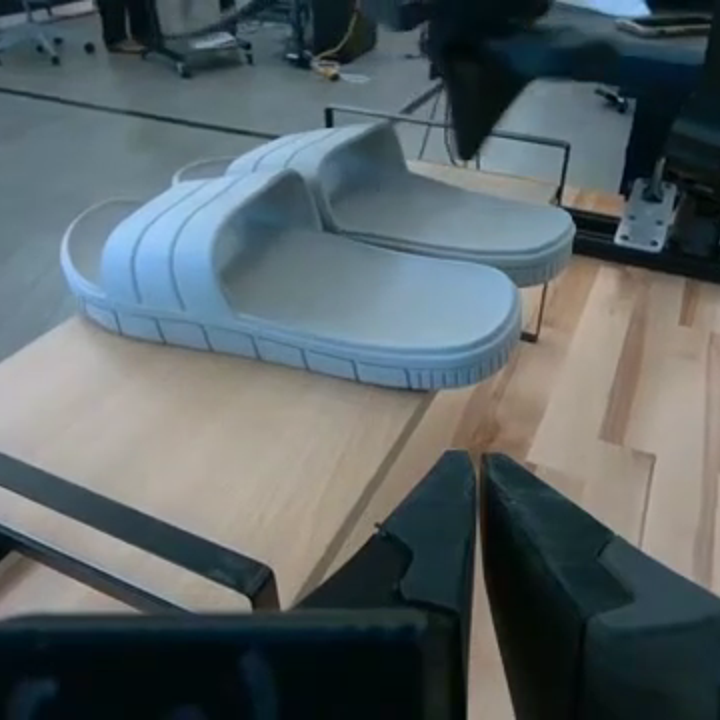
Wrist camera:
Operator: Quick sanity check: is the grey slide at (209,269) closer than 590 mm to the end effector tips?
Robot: yep
